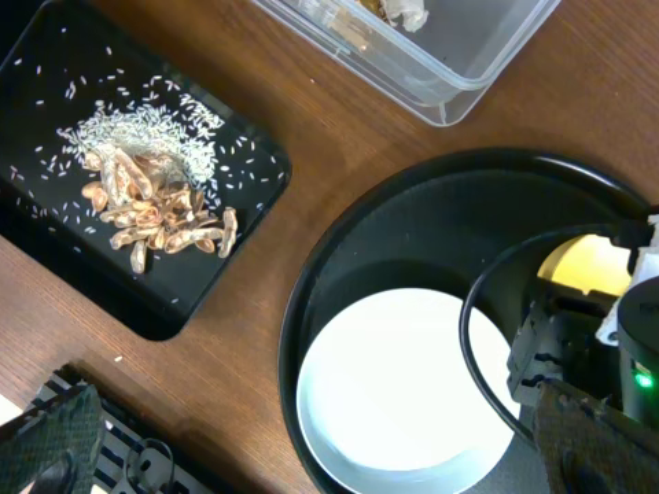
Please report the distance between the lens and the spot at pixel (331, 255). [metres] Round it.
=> About 0.38 m from the camera.
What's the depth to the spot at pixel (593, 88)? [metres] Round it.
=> 0.38 m from the camera.
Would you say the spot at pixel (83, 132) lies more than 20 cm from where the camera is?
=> Yes.
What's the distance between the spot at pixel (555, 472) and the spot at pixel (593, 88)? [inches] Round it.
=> approx 15 in
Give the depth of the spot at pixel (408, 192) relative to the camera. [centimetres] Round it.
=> 38 cm.
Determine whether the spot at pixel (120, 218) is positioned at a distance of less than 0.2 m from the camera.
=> No.
